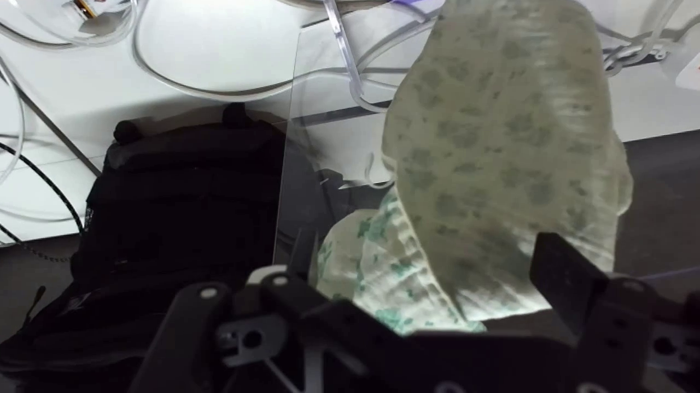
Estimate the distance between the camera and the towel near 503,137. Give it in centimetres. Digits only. 21.4
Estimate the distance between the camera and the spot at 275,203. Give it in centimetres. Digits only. 56.8
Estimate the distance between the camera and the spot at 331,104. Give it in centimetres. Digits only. 58.0
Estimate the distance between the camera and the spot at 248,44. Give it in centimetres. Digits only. 50.4
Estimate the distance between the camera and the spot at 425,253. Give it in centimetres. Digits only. 18.5
